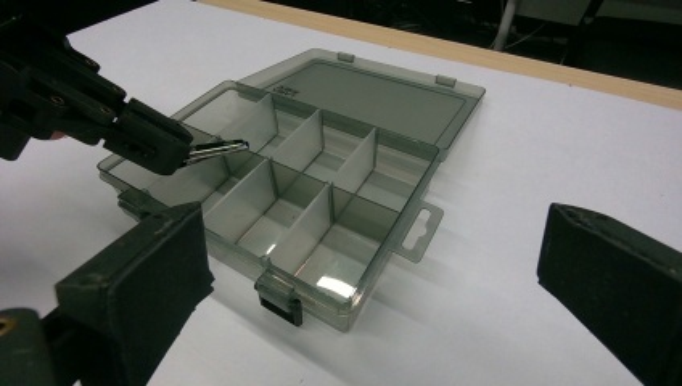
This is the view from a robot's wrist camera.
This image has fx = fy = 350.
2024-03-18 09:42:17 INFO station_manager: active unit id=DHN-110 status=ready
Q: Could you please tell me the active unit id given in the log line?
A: DHN-110
Q: How far does the camera sit from the spot at [415, 267]? No need to be exact.
A: Roughly 0.22 m.
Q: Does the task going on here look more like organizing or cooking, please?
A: Organizing
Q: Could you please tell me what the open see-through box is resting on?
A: The open see-through box is resting on a white surface.
Q: Where along the depth axis is the clipper located at [219, 148], counting from the camera? No need to be exact.
A: Maybe 0.22 m.
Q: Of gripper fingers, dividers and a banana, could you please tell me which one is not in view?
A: Banana
